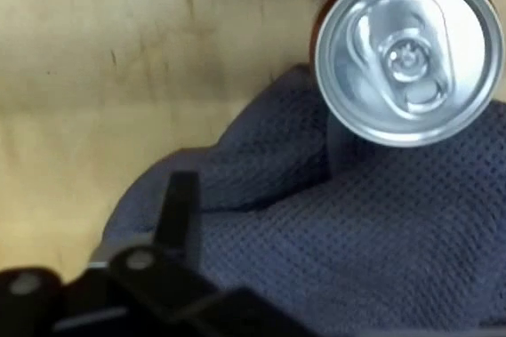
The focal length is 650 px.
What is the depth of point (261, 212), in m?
0.286
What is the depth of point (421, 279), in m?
0.277
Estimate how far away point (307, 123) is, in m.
0.284
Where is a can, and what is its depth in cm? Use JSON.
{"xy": [407, 38], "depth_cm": 18.4}
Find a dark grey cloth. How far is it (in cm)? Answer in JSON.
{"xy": [383, 238], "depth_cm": 27.0}
